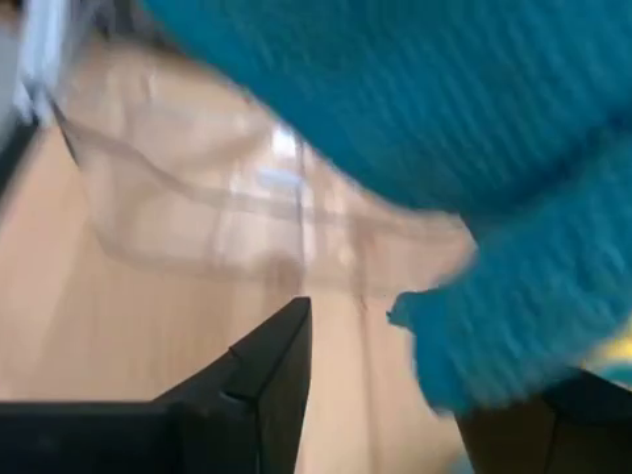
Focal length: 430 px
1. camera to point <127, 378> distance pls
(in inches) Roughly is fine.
It's 9 inches away.
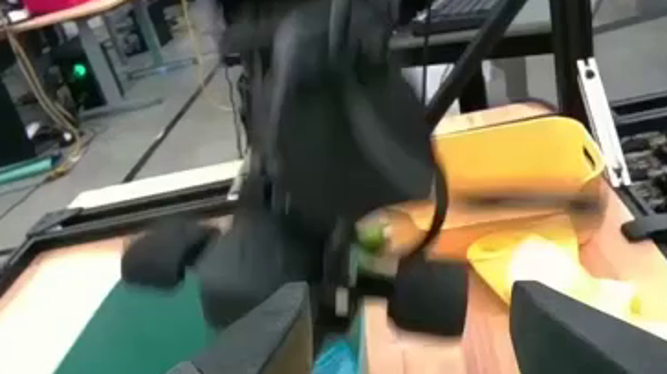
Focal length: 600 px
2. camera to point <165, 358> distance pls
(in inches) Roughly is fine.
It's 19 inches away.
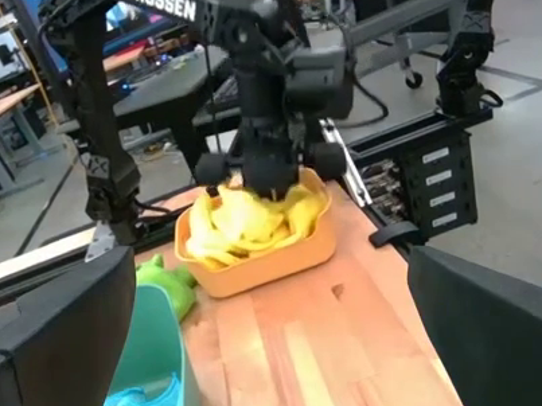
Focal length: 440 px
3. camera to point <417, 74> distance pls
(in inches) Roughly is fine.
It's 138 inches away.
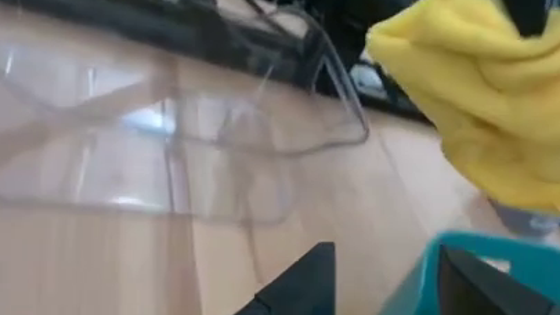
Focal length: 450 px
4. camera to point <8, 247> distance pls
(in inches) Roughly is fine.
It's 10 inches away.
